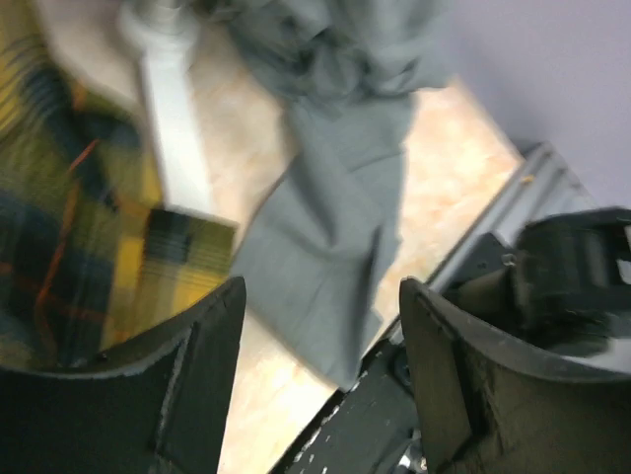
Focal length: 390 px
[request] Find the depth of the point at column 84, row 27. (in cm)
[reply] Approximately 29.3 cm
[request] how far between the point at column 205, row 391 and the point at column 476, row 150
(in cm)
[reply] Approximately 44.2 cm
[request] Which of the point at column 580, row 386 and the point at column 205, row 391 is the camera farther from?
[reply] The point at column 205, row 391
